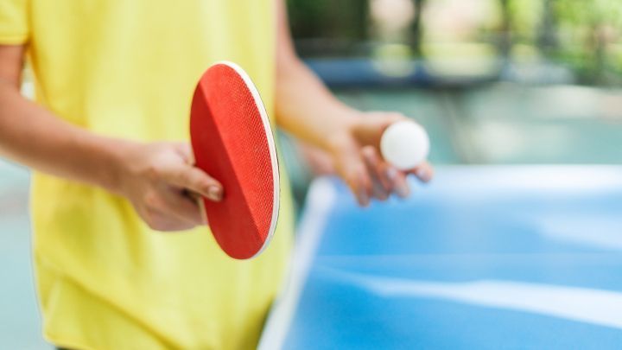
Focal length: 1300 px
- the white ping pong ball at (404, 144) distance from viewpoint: 1.141 m
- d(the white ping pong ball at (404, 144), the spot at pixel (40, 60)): 0.328 m
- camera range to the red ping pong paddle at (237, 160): 0.907 m
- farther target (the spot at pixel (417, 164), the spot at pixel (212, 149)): the spot at pixel (417, 164)
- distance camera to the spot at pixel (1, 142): 0.994 m
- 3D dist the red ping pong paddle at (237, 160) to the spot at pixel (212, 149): 0.026 m
